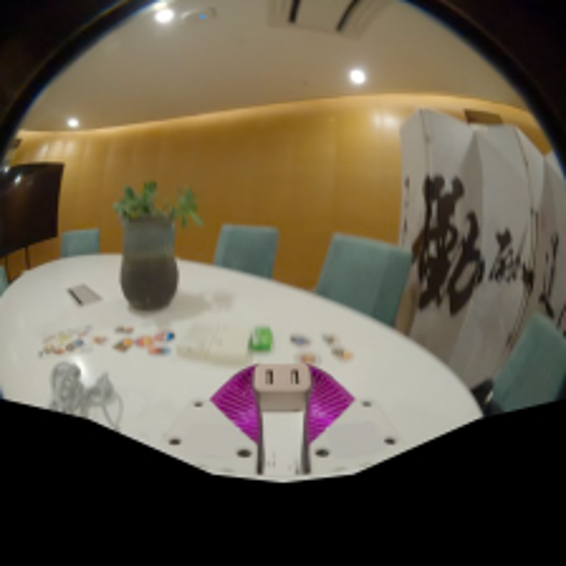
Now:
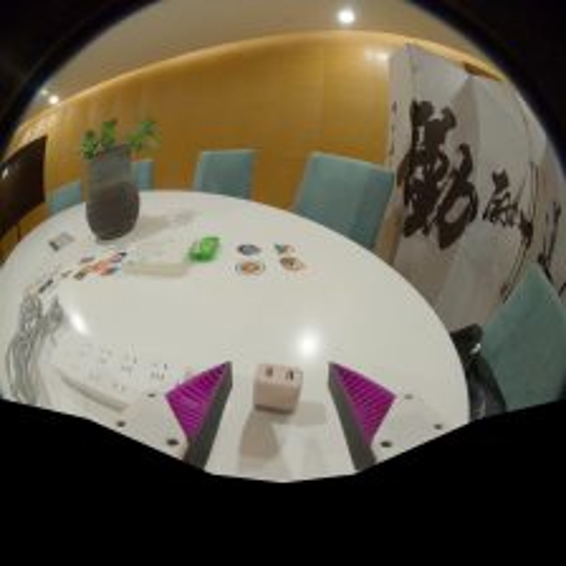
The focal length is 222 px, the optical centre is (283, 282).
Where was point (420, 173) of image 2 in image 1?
[433, 248]
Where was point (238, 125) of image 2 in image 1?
[254, 196]
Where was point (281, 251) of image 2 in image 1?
[329, 341]
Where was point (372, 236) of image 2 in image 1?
[393, 314]
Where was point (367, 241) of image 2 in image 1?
[389, 319]
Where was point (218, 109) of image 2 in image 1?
[235, 178]
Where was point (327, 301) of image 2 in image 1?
[379, 387]
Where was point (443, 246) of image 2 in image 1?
[453, 312]
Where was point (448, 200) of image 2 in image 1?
[458, 270]
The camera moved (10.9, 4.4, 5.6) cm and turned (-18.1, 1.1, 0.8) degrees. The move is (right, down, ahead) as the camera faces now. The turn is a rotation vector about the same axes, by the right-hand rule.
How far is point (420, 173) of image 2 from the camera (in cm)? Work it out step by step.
Same point in image 1: (433, 248)
Lens distortion: too large to triangulate
Depth ≈ 79.7 cm
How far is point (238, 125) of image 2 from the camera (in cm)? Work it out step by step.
Same point in image 1: (254, 196)
Lens distortion: too large to triangulate
Depth ≈ 214.2 cm
